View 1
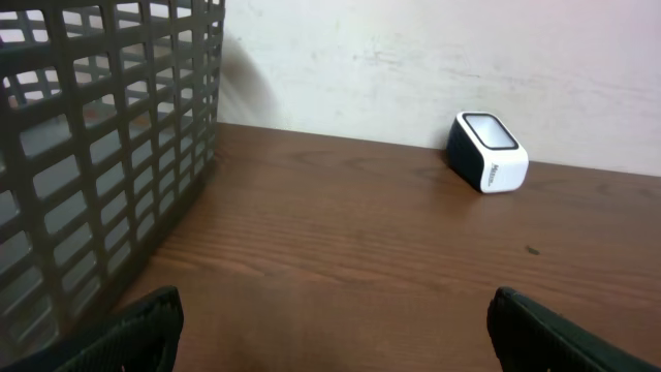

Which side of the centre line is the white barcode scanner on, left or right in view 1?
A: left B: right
B: right

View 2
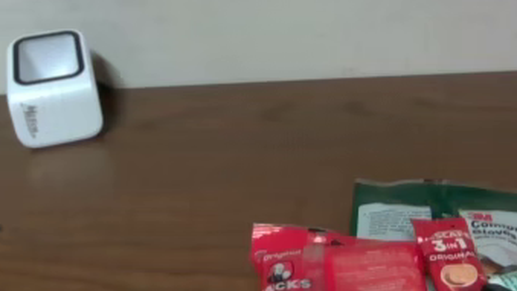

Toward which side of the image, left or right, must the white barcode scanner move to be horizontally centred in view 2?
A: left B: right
B: right

